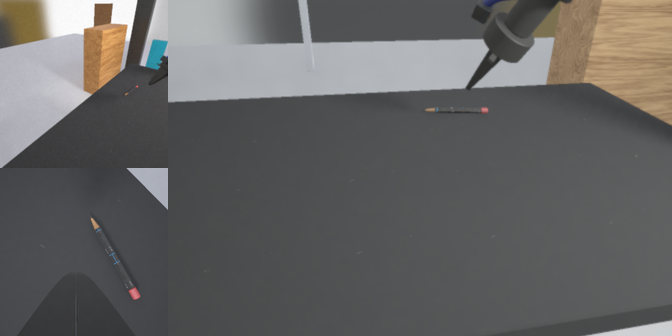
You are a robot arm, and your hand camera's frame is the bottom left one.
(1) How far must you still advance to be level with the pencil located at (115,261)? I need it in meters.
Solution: 0.081 m
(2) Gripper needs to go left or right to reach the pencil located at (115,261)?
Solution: right
